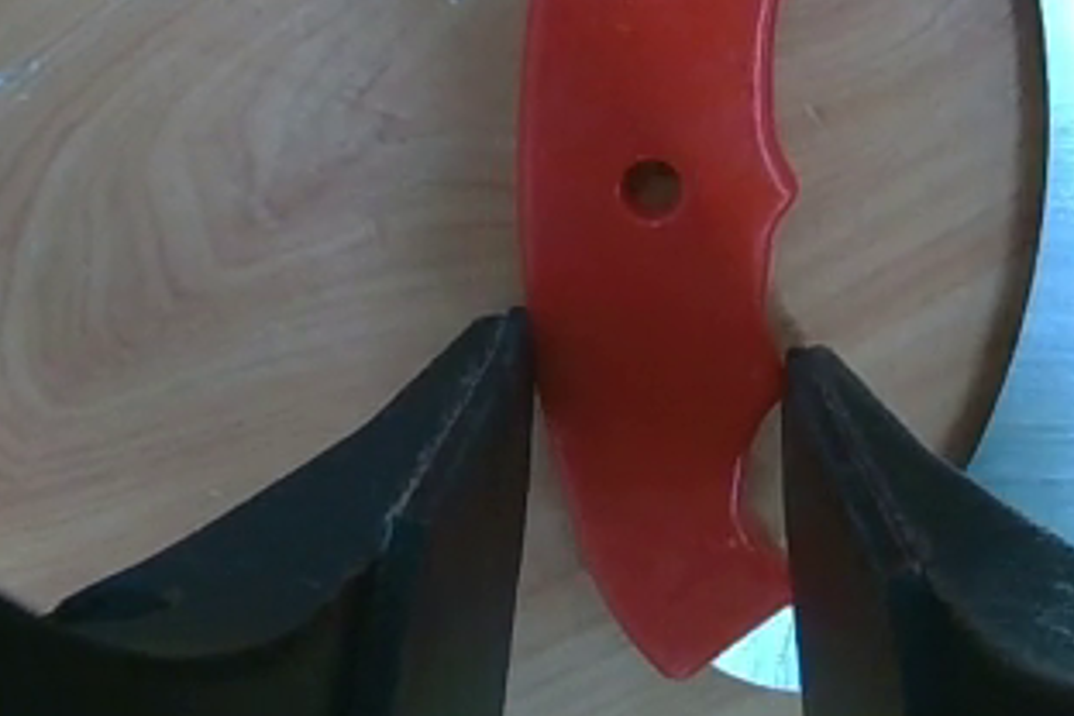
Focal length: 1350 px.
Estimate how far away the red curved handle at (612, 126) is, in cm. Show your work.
Physical size ≈ 2.6 cm
Edge pixels: (524, 121), (772, 137)
Size in the image = √((772 - 524)² + (137 - 121)²) = 249 px
Depth = focal length × physical size / size in the image = 1350 × 2.6 / 249 = 14.1 cm
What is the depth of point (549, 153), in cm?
14.2
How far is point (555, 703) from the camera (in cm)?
16.5
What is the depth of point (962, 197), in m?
0.149
